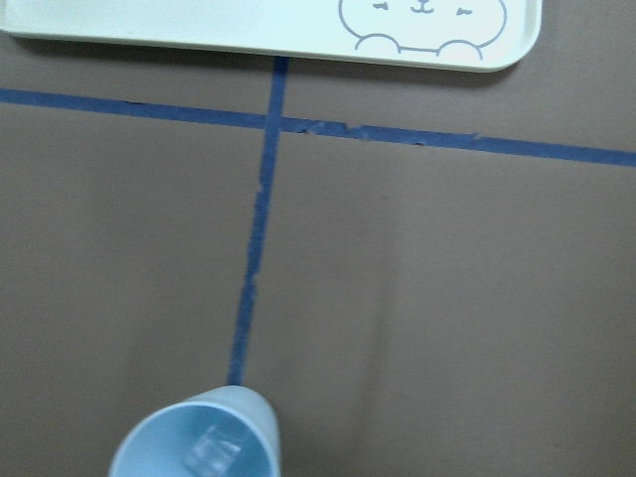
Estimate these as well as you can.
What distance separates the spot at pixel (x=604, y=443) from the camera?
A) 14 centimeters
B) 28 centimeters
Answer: B
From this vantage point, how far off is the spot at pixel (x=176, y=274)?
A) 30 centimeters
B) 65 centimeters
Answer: A
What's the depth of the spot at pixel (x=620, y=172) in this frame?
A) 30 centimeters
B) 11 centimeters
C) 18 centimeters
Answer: A
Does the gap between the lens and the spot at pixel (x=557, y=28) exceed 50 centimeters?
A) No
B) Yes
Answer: A
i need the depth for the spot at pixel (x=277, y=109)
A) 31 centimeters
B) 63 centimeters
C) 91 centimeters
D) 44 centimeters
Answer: A
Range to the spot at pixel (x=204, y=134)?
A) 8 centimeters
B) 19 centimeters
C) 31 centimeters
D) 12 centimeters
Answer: C
